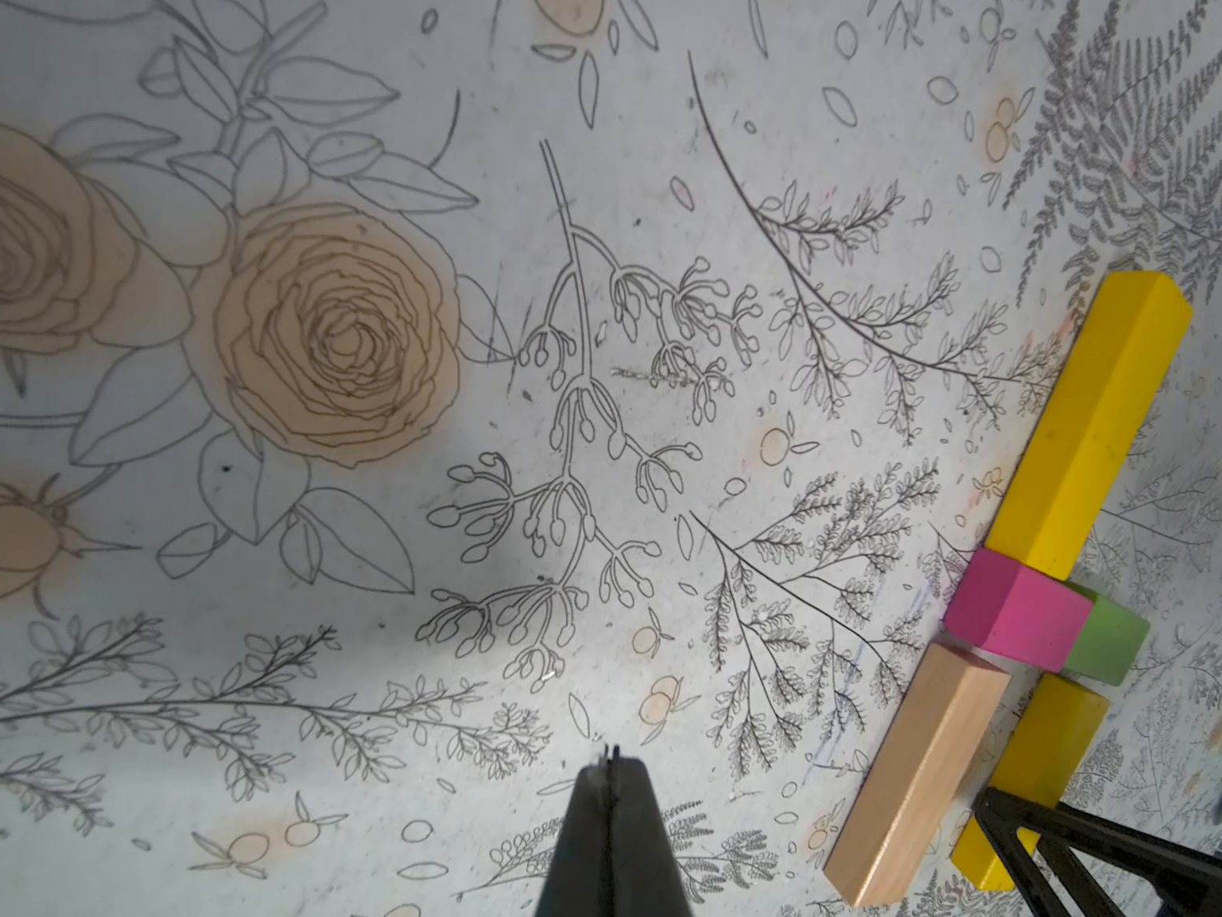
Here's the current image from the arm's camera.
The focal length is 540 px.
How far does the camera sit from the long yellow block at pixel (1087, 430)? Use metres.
0.171 metres.

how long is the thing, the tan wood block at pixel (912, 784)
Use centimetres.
9.8 centimetres.

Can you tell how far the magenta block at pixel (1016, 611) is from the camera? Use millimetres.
183 millimetres.

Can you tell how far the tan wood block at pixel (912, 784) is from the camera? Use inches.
7.5 inches.

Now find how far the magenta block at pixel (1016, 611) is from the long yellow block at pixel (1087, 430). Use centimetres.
6.0 centimetres.

